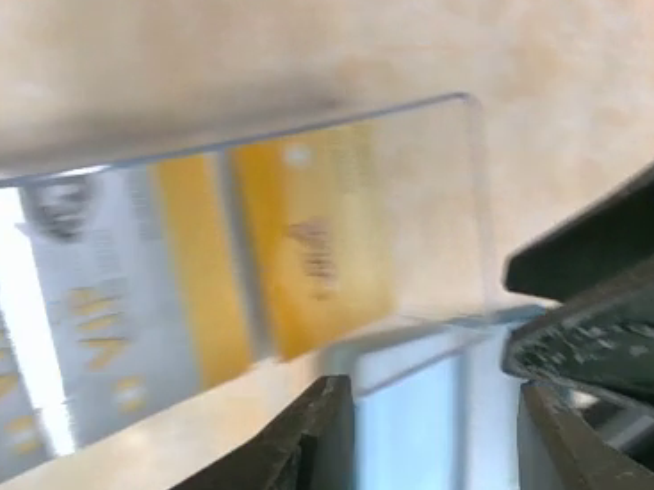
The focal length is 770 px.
Between the spot at pixel (348,234) and the spot at pixel (310,70), what's the distance, in inches?
2.6 inches.

For my depth test, please say which of the spot at pixel (109,280) and the spot at pixel (293,34) is the farther object.
The spot at pixel (293,34).

Would you say the spot at pixel (310,70) sits under 6 inches away from the camera?
No.

From the viewpoint of this shot, is the spot at pixel (335,20) under 29 inches away?
Yes.

What distance is the spot at pixel (348,234) from the camera at, in inches?
12.2 inches.

Distance of the spot at pixel (262,116) from the lens, in inches?
11.8 inches.

